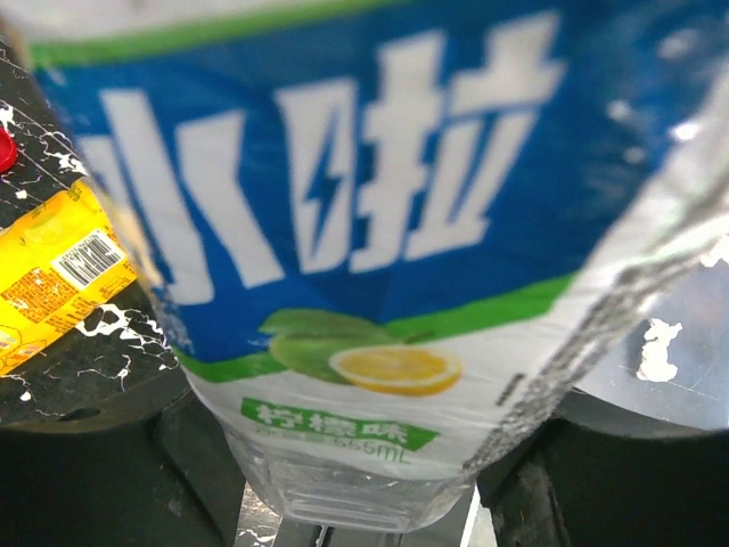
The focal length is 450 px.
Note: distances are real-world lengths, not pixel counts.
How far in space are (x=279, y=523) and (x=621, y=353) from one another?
394 millimetres

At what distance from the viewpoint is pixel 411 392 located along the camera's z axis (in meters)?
0.067

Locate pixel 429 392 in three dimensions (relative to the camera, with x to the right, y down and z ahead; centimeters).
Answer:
(1.0, 1.7, 6.7)

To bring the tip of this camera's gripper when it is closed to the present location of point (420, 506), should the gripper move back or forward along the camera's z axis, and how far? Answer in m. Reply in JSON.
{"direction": "back", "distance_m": 0.038}

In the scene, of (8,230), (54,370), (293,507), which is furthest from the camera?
(54,370)

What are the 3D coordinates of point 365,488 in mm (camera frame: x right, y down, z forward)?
(0, 49, 104)

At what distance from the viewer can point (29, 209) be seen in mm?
303

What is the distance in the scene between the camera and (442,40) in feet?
0.132

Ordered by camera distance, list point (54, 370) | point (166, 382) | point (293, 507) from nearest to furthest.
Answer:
1. point (166, 382)
2. point (293, 507)
3. point (54, 370)

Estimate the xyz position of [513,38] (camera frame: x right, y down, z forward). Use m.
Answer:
(0.013, -0.022, 0.040)

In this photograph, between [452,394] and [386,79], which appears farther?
[452,394]

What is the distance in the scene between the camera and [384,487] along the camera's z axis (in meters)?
0.102

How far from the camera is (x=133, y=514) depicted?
0.065 metres

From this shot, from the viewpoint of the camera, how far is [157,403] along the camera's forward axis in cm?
8.2

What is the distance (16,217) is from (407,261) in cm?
35.0

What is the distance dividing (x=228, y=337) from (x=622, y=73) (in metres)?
0.055

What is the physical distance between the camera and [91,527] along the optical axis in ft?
0.190

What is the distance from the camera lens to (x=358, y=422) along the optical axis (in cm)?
7.6

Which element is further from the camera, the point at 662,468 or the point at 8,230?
the point at 8,230

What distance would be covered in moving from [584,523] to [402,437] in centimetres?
3.0

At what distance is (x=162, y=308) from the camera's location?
0.061 metres

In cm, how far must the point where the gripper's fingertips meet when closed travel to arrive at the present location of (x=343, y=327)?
9.1

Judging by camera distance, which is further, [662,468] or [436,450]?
[436,450]

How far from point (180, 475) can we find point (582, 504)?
0.066 meters

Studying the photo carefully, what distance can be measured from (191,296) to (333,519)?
9.6cm

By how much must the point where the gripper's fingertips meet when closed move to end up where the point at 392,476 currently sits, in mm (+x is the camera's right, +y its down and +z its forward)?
(8, 24, -54)

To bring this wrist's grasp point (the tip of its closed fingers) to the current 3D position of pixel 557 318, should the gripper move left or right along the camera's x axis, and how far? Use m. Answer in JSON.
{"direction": "right", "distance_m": 0.025}
